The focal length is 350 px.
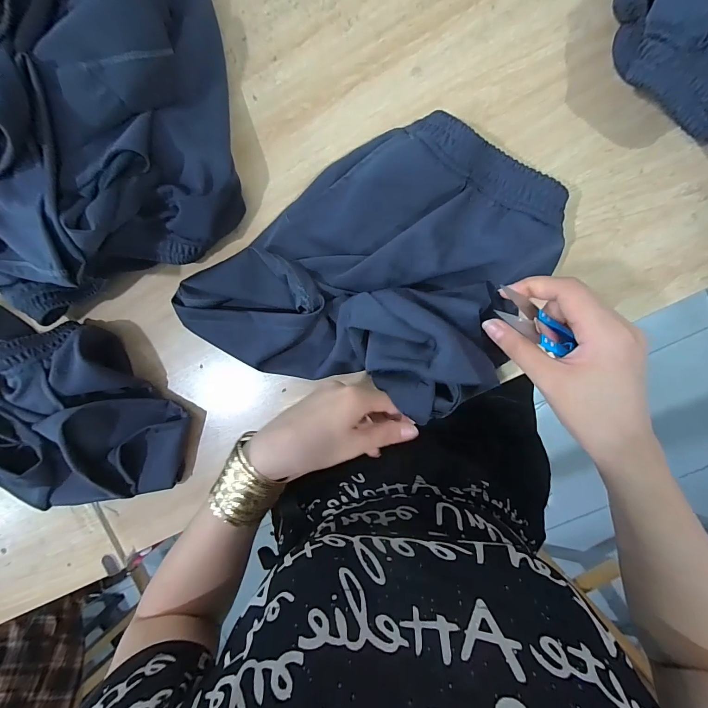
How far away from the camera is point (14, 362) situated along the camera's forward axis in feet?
1.237

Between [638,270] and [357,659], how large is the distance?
1.362 ft

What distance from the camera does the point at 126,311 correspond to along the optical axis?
1.424ft

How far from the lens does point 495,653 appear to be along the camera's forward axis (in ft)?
0.592

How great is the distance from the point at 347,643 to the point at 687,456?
1462mm

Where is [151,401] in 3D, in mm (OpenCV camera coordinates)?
(-239, 57, 407)

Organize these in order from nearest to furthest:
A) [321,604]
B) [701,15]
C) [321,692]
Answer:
1. [321,692]
2. [321,604]
3. [701,15]

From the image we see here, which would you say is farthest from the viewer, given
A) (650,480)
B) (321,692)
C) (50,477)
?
(50,477)

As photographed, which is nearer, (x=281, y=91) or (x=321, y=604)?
(x=321, y=604)

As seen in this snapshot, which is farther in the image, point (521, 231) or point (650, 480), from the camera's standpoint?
point (521, 231)

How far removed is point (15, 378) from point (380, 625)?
1.459 feet

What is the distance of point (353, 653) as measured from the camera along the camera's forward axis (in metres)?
0.182

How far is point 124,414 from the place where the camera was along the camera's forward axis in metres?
0.408

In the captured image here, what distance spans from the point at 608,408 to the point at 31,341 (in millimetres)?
552

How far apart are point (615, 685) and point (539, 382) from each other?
15.9cm

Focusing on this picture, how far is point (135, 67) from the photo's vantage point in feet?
1.045

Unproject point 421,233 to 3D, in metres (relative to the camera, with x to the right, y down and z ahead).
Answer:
(0.066, -0.118, 0.336)

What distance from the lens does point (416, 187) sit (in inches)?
12.97

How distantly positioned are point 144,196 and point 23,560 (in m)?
0.539

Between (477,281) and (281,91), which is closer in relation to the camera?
(477,281)

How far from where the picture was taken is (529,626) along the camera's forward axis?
0.622ft

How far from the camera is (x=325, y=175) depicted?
1.202 ft

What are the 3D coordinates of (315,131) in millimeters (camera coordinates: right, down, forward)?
(-43, -247, 382)
